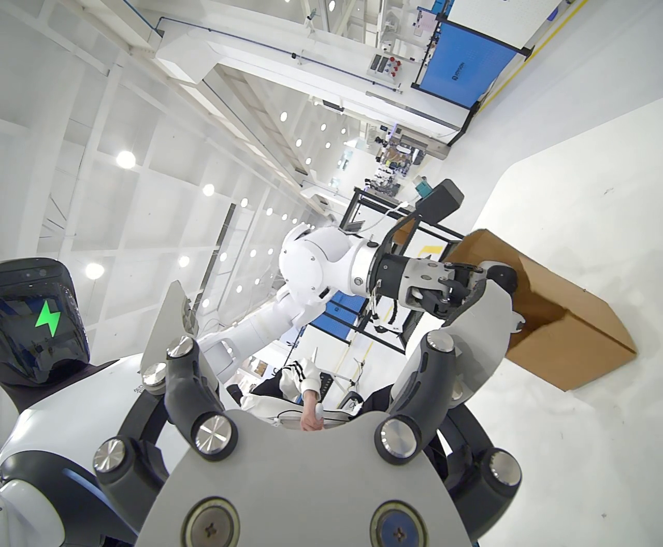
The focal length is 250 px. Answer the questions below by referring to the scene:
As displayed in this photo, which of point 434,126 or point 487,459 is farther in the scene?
point 434,126

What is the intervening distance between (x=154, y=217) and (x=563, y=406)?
425.9 centimetres

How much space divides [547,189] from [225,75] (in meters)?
4.759

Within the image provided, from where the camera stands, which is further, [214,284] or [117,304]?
[214,284]

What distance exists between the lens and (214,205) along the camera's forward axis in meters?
4.370

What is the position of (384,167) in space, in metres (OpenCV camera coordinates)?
(1.411, -2.060, 4.959)

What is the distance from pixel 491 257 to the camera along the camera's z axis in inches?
11.56

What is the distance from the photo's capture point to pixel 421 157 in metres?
4.527

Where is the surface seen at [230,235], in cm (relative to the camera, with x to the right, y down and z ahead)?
(-169.6, -65.8, 500.2)

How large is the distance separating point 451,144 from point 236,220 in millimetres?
4185

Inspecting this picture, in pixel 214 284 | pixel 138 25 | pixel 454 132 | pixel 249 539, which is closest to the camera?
pixel 249 539

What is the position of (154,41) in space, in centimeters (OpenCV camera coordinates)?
(-172.2, -247.7, 250.3)

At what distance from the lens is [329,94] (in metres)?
3.619

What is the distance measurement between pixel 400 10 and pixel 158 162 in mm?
4259

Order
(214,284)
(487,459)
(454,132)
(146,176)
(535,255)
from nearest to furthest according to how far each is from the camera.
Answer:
1. (487,459)
2. (535,255)
3. (146,176)
4. (454,132)
5. (214,284)

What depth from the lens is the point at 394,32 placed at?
12.323 feet

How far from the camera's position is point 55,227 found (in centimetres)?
254.0

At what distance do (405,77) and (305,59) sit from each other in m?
1.475

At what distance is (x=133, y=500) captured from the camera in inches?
2.24

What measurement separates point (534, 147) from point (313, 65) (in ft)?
9.813

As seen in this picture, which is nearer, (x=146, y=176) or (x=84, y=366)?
(x=84, y=366)

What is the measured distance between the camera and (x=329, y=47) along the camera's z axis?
322.7 cm

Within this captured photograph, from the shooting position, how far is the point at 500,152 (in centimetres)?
218.8
